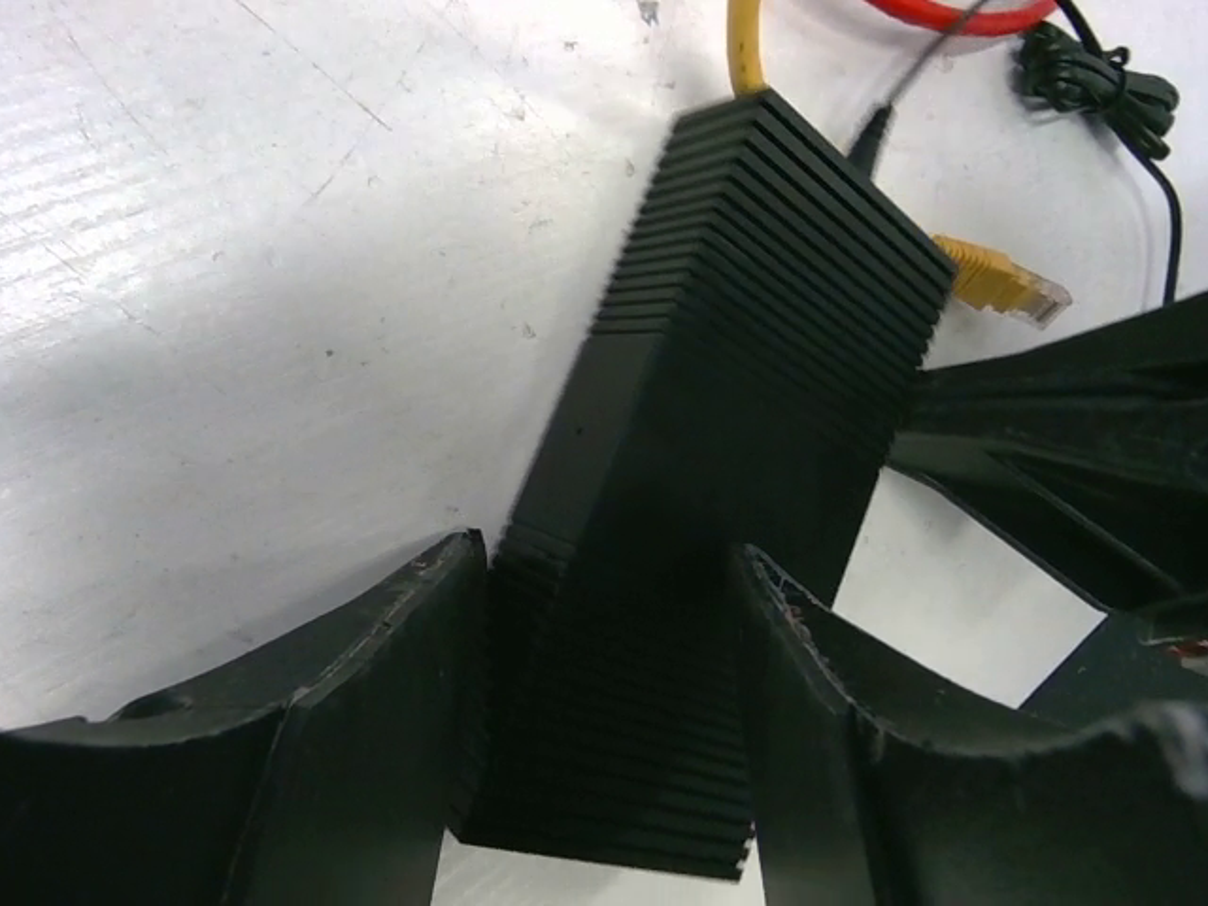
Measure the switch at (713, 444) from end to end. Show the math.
Physical span ≈ 13.9 cm
Endpoints: (565, 858), (823, 140)
Span in the image = √((823 − 565)² + (858 − 140)²) = 763 px
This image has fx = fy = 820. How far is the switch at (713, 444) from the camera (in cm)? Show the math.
Depth = focal length × physical span ÷ span in the image = 820 × 13.9 ÷ 763 = 14.9 cm
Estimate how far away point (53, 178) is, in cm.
11.3
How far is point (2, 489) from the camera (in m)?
0.11
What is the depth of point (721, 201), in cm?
14.6
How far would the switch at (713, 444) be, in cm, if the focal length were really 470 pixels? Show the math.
Depth = focal length × physical span ÷ span in the image = 470 × 13.9 ÷ 763 = 8.6 cm
